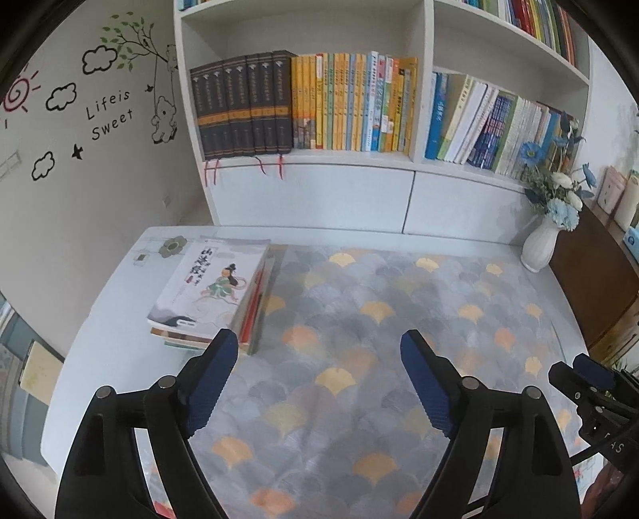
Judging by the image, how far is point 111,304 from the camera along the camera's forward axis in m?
0.431

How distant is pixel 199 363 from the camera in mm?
80

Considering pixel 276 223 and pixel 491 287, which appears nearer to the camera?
pixel 491 287

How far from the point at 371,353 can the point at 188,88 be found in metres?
0.627

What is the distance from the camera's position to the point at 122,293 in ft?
1.500

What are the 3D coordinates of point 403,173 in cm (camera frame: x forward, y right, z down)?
(48.1, 18.8, -20.0)

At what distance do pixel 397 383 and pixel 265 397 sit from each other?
0.195m

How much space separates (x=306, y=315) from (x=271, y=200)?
294mm

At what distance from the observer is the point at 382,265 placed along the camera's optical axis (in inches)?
19.90

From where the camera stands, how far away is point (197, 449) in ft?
0.804

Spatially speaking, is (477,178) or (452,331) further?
(477,178)

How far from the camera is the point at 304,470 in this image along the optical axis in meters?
0.236

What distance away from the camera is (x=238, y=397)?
0.309m

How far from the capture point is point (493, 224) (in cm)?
52.7

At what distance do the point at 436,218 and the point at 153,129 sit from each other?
2007mm

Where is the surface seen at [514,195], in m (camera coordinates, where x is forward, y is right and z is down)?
(0.453, 0.502, -0.181)

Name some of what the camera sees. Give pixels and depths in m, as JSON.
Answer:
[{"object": "white bookshelf", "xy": [423, 100], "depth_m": 0.358}]

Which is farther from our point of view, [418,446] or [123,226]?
[123,226]
